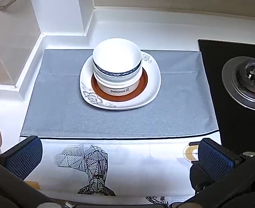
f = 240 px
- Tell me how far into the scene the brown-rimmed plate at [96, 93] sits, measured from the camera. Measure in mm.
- It's about 618 millimeters away.
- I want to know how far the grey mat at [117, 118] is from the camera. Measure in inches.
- 23.6 inches.
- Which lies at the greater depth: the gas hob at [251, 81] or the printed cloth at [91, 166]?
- The gas hob is farther.
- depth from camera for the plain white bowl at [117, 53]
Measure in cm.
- 58.2 centimeters or so.
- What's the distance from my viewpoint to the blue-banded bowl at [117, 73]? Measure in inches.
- 21.8 inches.
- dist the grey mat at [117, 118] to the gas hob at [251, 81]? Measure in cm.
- Straight line: 39.1 centimeters.
